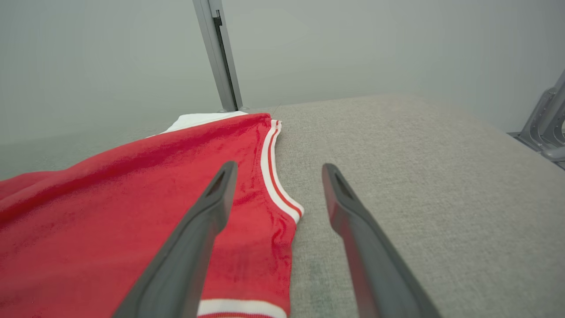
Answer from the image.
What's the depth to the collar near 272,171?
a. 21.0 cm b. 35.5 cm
a
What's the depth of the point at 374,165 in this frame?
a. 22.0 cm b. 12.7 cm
a
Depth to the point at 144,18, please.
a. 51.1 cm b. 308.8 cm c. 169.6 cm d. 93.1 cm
a
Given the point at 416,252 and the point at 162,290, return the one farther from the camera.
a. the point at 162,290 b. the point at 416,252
b
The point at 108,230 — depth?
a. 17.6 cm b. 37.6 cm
a
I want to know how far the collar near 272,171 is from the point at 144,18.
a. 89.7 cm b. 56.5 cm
b
